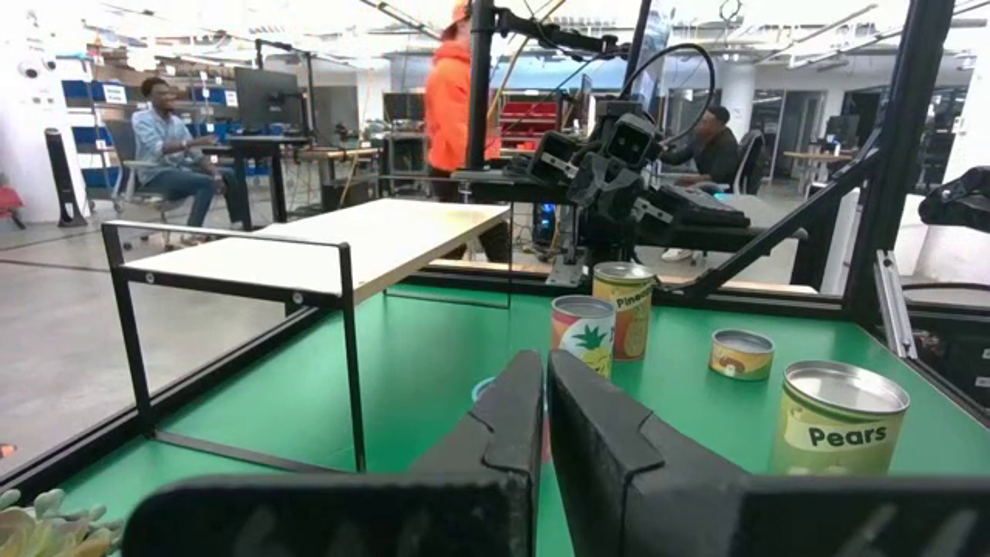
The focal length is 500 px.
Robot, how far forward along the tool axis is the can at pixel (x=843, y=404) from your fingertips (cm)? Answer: Around 17.0 cm forward.
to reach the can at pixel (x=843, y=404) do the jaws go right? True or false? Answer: true
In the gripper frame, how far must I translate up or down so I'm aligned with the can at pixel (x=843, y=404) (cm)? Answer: 12.2 cm down in the wrist view.
